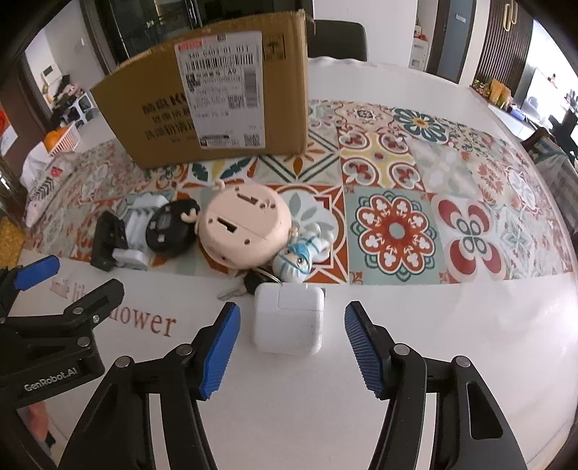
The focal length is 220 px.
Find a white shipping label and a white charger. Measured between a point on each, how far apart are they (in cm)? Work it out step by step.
White shipping label: pixel (221, 69), depth ≈ 13.2 cm
White charger: pixel (288, 310), depth ≈ 13.0 cm
Gap across the image ≈ 19.3 cm
Depth gap = 13.2 - 13.0 = 0.2 cm
Total distance = sqrt(gap across the image^2 + depth gap^2) = sqrt(19.3^2 + 0.2^2) = 19.3 cm
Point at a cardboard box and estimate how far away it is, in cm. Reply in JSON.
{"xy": [157, 116], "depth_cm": 16.9}
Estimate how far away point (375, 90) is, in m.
0.314
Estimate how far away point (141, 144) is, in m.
0.203
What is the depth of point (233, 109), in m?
0.171
